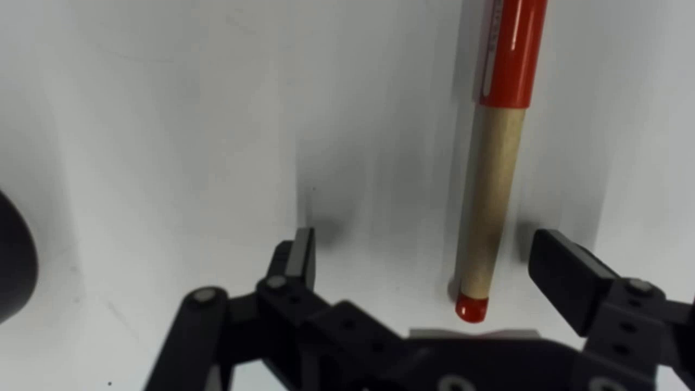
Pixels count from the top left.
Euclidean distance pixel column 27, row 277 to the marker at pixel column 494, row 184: 20.6 cm.
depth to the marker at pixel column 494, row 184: 14.8 cm.
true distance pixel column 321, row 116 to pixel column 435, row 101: 4.4 cm.
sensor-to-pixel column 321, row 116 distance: 15.6 cm.
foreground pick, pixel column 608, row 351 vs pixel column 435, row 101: Pixel column 608, row 351.
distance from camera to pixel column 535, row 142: 15.2 cm.
